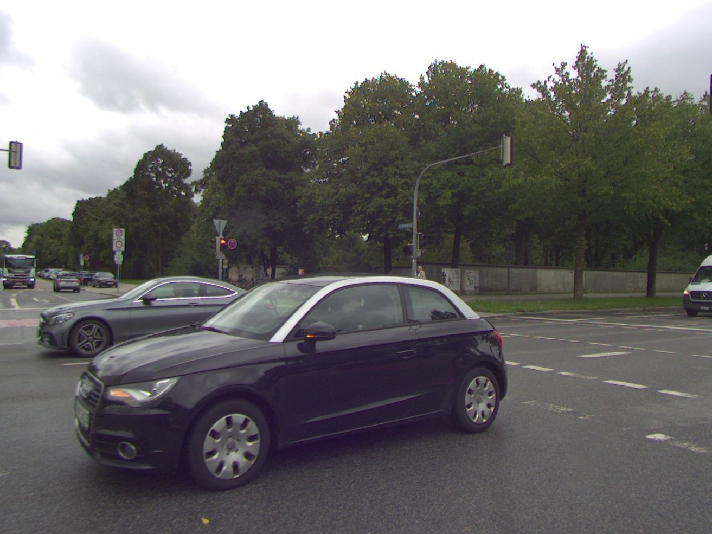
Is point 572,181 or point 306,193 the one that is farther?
point 306,193

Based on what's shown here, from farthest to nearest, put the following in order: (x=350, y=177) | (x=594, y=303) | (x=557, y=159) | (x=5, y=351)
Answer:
(x=350, y=177) > (x=557, y=159) > (x=594, y=303) > (x=5, y=351)

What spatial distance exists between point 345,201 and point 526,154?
11.7 metres

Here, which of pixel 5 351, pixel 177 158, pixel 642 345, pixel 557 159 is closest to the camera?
pixel 5 351

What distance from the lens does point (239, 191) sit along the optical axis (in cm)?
3654

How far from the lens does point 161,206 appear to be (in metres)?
67.8

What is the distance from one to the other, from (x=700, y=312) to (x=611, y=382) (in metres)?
18.8

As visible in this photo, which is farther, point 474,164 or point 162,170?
point 162,170

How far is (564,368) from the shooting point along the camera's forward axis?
8.37 meters

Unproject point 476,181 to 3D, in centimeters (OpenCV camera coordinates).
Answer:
(669, -459, 3049)

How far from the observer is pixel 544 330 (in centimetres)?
1454

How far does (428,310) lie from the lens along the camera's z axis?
17.4ft

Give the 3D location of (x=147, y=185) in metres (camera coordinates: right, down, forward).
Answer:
(-28.32, -10.62, 70.18)

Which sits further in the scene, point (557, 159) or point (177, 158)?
point (177, 158)

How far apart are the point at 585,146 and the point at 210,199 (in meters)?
39.2

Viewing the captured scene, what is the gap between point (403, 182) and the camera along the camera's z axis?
35951 mm

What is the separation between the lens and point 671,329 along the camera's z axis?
1495cm

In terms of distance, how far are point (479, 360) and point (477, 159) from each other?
27687 mm

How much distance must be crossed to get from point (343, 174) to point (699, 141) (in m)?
20.1

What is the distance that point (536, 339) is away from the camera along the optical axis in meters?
11.9

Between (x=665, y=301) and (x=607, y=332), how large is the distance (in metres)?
19.6

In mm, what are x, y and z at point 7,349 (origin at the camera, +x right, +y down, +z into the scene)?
(-6398, 1448, 9316)

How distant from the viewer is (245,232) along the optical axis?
128 feet
